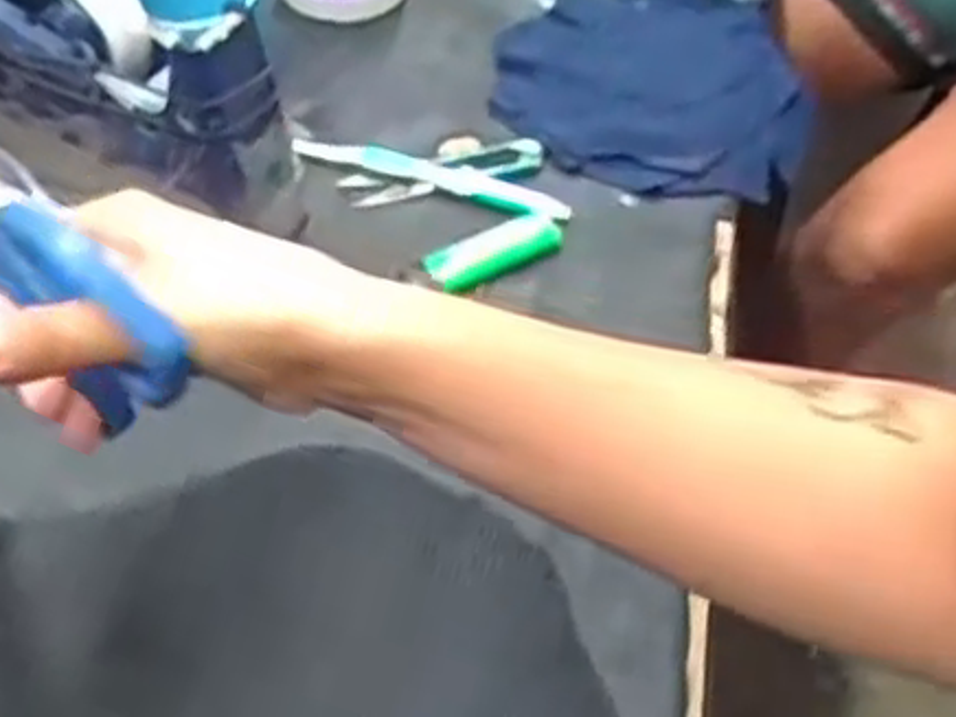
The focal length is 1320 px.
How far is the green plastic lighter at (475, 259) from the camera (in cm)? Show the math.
Endpoints: (423, 285), (559, 224)
True size: about 7.1 cm
Size in the image = sqrt((559 - 423)^2 + (285 - 224)^2) = 149 px
Depth = focal length * true size / size in the image = 1320 * 7.1 / 149 = 62.9 cm
